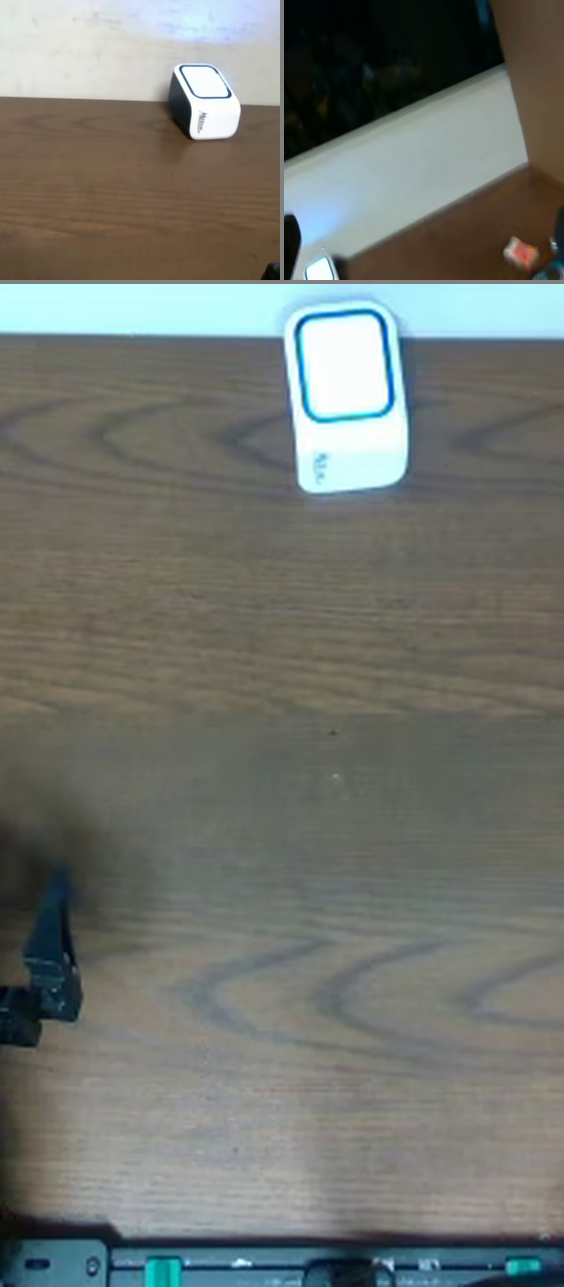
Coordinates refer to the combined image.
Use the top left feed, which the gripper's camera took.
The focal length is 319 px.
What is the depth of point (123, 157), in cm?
45.3
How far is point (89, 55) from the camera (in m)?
0.572
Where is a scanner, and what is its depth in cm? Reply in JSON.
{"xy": [205, 101], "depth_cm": 48.9}
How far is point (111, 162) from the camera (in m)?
0.441
